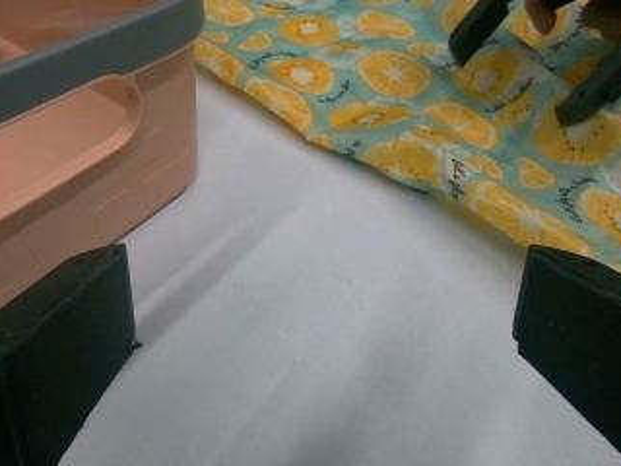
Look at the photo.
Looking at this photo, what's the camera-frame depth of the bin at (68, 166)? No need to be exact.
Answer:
14 centimetres
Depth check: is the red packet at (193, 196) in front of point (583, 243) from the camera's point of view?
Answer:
Not in the image
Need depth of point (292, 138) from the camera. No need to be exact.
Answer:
24 centimetres
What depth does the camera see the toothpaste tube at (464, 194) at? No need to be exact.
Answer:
Not visible
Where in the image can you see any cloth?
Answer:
(418, 107)
